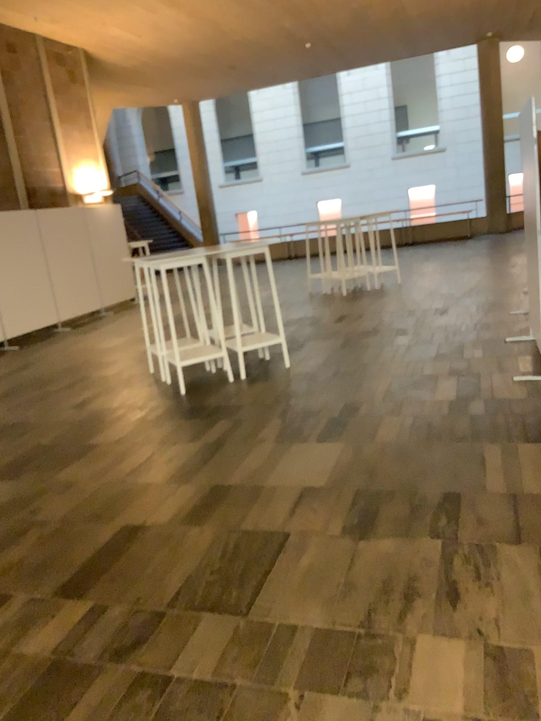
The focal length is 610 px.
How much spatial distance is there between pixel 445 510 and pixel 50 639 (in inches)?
69.2

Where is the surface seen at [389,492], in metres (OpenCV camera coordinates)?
(0.60, 0.71, 3.05)

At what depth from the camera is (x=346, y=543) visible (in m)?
2.64

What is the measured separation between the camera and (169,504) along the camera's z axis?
3252 millimetres

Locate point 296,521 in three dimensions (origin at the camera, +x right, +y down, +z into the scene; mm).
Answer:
(128, 807, 2900)

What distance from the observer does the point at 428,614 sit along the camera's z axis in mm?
2115

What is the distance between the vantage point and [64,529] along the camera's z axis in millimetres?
3125

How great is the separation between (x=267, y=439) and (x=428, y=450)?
106cm

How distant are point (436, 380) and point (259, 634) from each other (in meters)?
2.94

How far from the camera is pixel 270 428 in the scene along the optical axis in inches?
166

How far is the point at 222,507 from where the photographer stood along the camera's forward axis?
3141 millimetres

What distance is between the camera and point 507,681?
1.80 meters

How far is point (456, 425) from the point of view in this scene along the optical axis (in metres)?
3.78

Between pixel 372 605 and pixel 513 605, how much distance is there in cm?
49

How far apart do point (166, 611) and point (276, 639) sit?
1.59 feet

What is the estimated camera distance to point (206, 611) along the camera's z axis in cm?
231

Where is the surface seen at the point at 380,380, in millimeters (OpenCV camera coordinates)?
(893, 222, 4863)

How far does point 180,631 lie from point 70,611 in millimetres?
524
